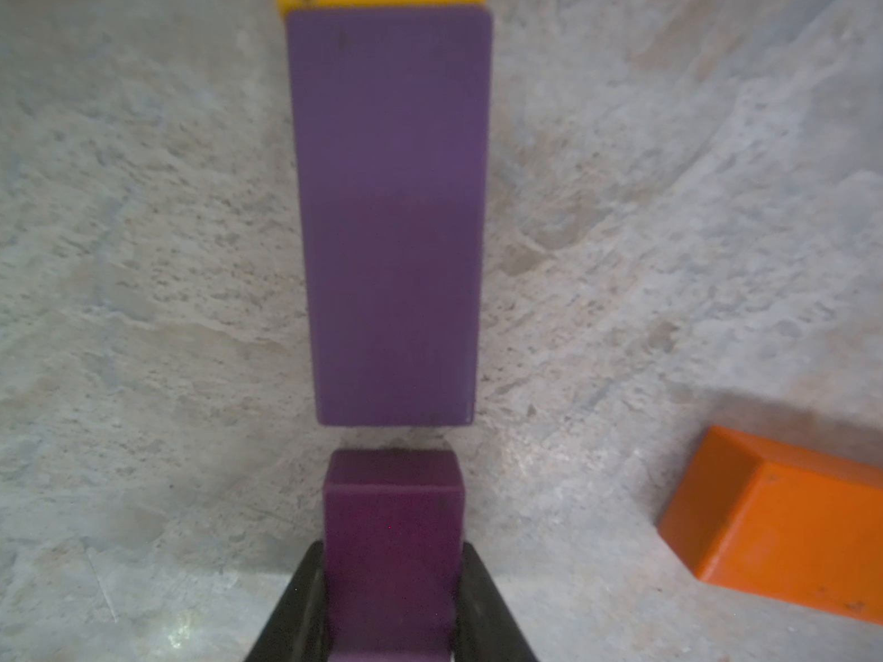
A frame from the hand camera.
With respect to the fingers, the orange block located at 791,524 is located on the right.
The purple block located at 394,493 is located 3.0 centimetres from the end effector's fingertips.
